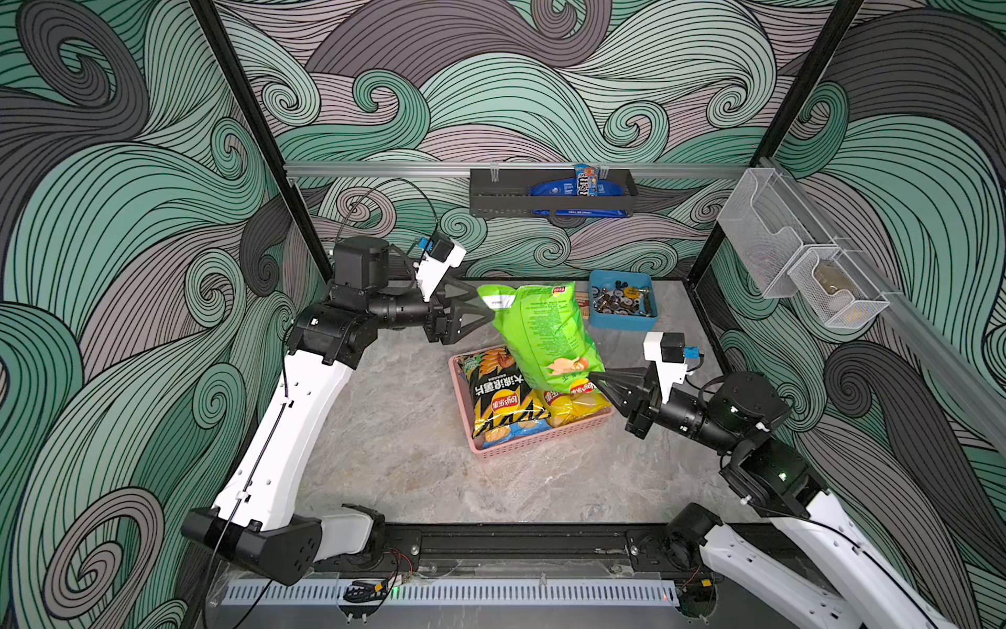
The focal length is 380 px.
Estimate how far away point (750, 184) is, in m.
0.859
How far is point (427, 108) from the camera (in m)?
0.877
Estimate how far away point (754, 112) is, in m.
0.880
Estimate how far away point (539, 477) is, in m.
0.844
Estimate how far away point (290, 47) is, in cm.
78.1
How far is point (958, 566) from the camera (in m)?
0.561
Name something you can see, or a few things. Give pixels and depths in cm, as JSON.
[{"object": "blue potato chips bag", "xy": [520, 431], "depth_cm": 86.0}, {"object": "small blue snack pack", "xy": [586, 176], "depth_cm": 92.5}, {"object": "blue cookie package", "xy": [559, 187], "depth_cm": 94.7}]
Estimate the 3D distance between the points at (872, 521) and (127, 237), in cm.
134.3
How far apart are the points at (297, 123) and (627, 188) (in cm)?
81.3
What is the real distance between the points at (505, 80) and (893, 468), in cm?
103.1
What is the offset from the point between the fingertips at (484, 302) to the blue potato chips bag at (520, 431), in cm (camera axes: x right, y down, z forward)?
7.5, 28.5, 25.2
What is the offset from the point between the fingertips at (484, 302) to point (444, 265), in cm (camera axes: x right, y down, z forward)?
-5.4, -5.0, -8.1
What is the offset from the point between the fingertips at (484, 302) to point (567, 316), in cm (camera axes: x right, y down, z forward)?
11.4, 2.0, -10.0
